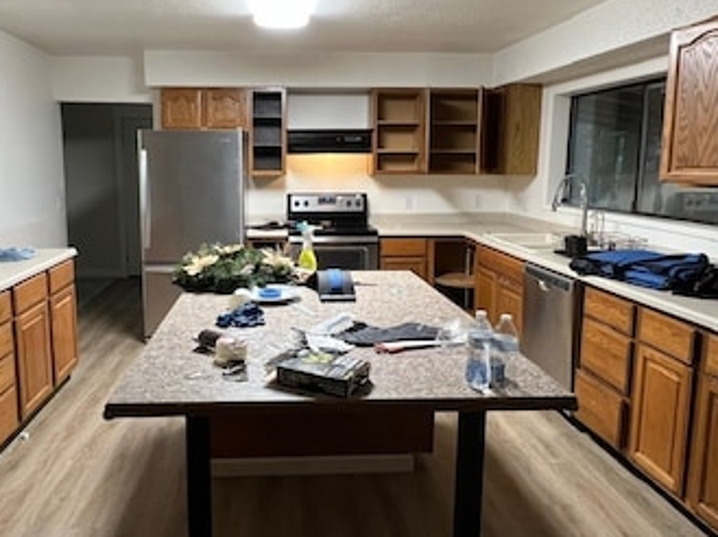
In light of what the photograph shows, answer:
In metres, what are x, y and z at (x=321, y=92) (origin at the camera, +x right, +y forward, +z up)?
(-0.35, 4.87, 1.56)

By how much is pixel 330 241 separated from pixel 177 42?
1937mm

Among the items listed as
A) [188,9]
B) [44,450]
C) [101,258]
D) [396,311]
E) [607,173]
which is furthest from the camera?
[101,258]

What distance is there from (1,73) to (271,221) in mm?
2347

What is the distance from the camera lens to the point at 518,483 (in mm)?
2688

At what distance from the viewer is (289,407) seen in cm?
141

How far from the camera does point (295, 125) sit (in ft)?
16.1

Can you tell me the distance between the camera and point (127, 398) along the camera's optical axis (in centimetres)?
137

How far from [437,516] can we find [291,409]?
1238 mm

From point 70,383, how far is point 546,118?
402 cm

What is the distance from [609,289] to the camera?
2.84m

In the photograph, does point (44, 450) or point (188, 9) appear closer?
point (44, 450)

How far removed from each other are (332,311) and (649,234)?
7.13ft

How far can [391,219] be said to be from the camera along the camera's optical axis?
16.7ft

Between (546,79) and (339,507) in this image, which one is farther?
(546,79)

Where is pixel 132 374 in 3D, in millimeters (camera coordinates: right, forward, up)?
(-643, 1545, -291)

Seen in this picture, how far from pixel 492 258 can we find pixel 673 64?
1.77 m

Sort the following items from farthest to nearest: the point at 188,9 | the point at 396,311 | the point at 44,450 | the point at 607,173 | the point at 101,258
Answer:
the point at 101,258, the point at 607,173, the point at 188,9, the point at 44,450, the point at 396,311

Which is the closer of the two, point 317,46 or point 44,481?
point 44,481

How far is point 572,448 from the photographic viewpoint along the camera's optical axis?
10.0ft

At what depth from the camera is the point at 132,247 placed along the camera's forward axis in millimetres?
6546

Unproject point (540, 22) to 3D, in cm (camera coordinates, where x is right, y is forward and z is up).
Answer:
(118, 381, 164)

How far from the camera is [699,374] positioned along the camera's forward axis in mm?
2342
